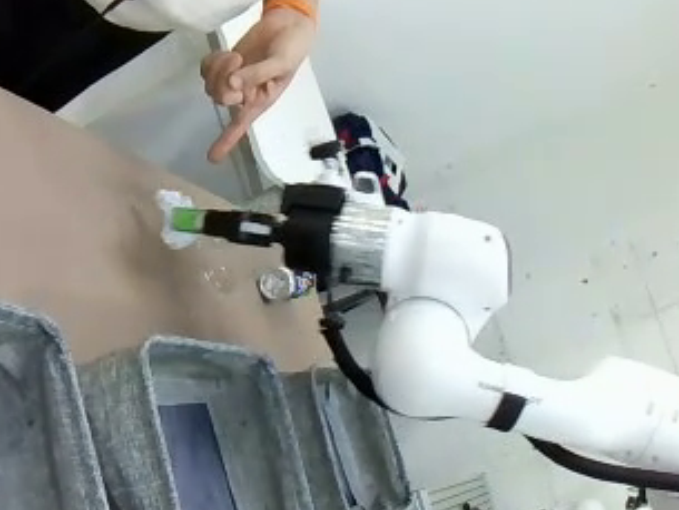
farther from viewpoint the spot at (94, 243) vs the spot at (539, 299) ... spot at (539, 299)
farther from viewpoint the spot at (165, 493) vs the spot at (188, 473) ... spot at (188, 473)
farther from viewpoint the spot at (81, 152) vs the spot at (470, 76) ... spot at (470, 76)
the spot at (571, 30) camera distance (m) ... 3.056
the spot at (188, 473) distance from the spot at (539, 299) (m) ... 3.241
